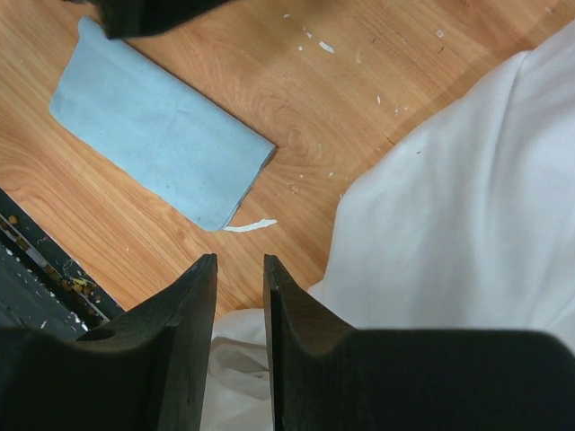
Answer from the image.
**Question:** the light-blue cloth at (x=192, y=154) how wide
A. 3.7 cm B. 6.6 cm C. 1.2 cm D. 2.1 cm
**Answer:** B. 6.6 cm

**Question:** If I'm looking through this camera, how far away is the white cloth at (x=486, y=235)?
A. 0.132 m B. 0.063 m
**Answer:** A. 0.132 m

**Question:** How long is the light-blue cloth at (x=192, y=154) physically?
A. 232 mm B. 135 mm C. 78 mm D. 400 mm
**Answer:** B. 135 mm

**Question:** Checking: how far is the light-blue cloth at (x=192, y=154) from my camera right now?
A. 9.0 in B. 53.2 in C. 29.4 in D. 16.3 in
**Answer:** A. 9.0 in

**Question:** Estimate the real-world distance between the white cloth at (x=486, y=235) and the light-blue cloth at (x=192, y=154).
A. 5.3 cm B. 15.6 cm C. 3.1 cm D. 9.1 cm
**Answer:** B. 15.6 cm

